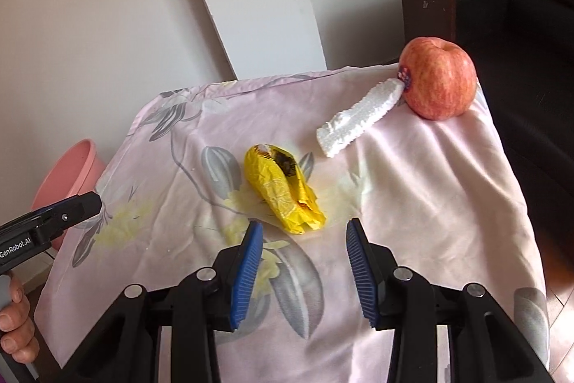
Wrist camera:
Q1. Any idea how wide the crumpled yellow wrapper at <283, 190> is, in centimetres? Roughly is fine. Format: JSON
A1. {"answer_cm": 4}

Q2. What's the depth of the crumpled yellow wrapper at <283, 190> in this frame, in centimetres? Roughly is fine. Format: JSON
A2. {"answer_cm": 18}

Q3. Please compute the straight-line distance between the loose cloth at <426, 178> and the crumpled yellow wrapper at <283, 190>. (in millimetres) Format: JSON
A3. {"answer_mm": 113}

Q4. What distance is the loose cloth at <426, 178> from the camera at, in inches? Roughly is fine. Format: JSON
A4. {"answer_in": 7}

